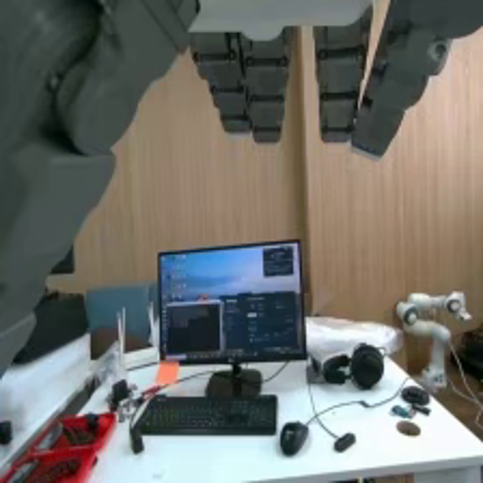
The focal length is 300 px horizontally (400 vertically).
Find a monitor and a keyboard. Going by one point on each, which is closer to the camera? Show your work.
Monitor: pixel (236, 305), depth ≈ 108.5 cm
Keyboard: pixel (195, 417), depth ≈ 92.3 cm
Compare the depths: 92.3 < 108.5
Closer: keyboard
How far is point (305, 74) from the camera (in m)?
2.55
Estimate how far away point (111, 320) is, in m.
2.53
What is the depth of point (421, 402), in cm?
89.8
